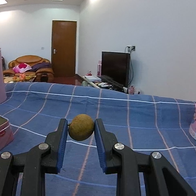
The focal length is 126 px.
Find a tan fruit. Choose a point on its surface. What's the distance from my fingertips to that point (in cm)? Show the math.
Where the fingertips would meet: at (80, 124), depth ≈ 12.9 cm
Tan fruit: at (81, 130), depth ≈ 10.9 cm
Forward = object depth - fingertip depth = 10.9 - 12.9 = -2.0 cm
Right of the fingertips ≈ 0.1 cm
Down from the fingertips ≈ 0.0 cm
Straight-line distance = √(forward² + right² + down²) = √((-2.0)² + 0.1² + 0.0²) = 2.0 cm
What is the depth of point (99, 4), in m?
2.392
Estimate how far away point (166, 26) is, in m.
0.935
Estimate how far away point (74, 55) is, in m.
4.405
